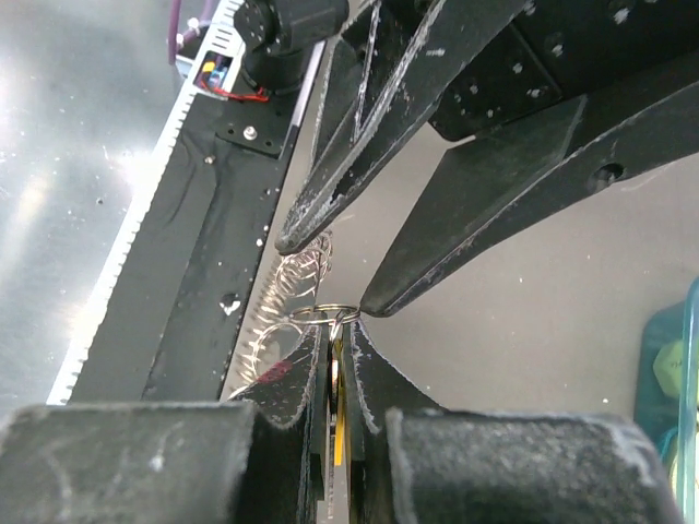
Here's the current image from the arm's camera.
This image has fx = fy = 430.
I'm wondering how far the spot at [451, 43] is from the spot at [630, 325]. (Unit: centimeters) 52.8
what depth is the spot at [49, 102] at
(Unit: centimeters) 41.2
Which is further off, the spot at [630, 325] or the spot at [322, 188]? spot at [630, 325]
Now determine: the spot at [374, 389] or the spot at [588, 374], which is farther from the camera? spot at [588, 374]
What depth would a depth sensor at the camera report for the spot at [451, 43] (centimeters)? 9.8
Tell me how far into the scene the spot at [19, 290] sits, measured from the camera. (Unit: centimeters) 36.0
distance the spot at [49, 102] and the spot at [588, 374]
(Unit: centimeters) 62.7
